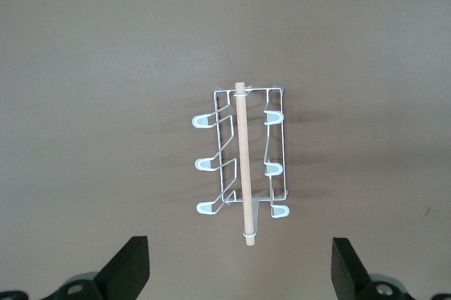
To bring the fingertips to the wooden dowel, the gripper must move 1 inch to the left, 4 inches up and 11 inches forward.
